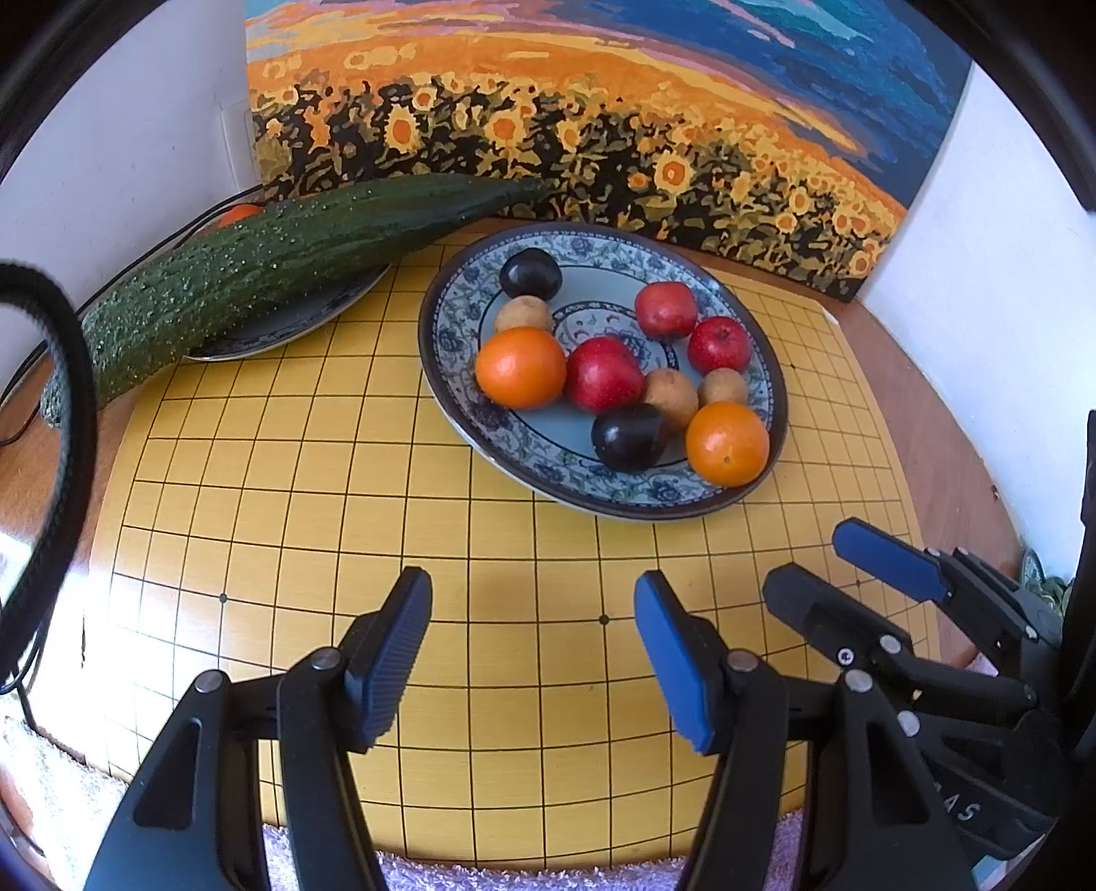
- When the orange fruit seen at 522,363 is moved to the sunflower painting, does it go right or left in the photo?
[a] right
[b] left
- a
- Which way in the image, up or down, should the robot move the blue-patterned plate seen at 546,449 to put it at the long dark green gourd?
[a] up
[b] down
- a
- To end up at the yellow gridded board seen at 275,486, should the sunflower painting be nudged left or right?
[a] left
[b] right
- a
